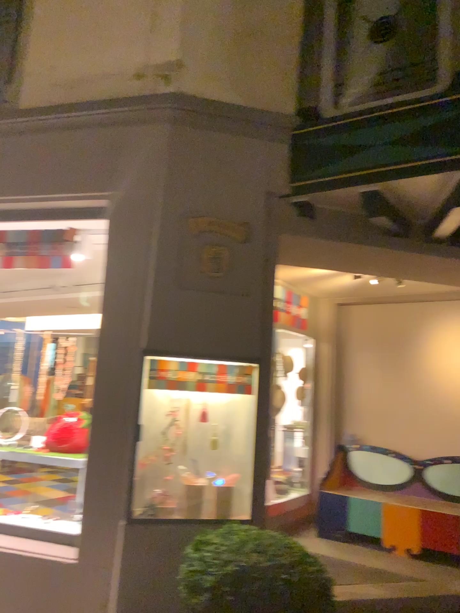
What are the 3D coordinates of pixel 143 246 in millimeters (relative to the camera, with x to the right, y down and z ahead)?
(-541, -338, 3230)

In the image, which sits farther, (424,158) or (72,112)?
(72,112)

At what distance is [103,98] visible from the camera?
11.4ft

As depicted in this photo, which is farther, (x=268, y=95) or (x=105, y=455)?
(x=268, y=95)

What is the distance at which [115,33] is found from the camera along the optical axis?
11.6ft

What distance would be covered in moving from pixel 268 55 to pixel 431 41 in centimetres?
107

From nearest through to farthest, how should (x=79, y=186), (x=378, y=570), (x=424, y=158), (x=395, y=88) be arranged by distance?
(x=424, y=158)
(x=395, y=88)
(x=79, y=186)
(x=378, y=570)

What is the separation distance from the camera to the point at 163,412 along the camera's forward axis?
3.10 metres

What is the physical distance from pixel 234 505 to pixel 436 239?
2.19 m

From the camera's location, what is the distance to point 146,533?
9.32ft

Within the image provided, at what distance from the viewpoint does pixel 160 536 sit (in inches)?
112

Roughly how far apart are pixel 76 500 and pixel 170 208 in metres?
2.03

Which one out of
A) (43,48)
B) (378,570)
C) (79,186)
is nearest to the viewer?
(79,186)

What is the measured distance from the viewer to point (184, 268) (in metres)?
3.20

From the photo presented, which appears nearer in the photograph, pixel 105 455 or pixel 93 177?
pixel 105 455

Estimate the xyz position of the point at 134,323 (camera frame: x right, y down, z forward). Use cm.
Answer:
(-59, 14, 316)

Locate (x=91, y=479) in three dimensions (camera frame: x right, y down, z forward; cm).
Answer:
(-84, 109, 309)

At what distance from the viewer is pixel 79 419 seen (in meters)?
3.94

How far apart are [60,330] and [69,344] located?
0.14 m

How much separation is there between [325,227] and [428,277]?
1.29 metres

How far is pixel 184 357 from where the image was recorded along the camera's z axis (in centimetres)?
307

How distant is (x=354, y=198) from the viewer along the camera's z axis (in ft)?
11.1

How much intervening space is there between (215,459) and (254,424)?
12.9 inches
